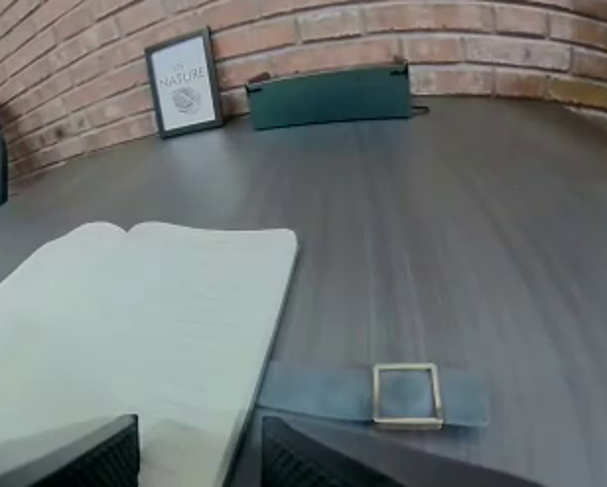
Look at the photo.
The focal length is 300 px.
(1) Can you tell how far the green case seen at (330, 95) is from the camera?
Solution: 43.5 centimetres
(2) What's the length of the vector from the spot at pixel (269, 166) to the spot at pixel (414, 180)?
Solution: 15.5 centimetres
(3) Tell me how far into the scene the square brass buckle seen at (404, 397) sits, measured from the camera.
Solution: 11.4 centimetres
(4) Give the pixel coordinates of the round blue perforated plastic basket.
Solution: round blue perforated plastic basket not found
